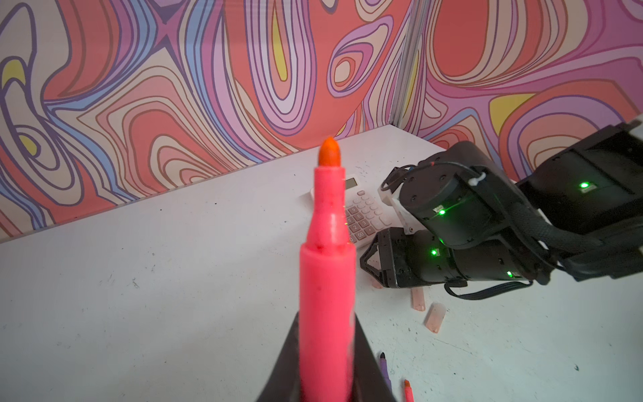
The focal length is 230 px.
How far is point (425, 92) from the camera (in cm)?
76.2
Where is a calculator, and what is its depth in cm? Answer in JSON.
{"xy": [367, 216], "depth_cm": 43.1}
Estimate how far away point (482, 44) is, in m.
0.596
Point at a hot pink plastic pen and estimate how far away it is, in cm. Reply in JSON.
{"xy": [322, 383], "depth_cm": 5.7}
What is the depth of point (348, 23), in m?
0.608
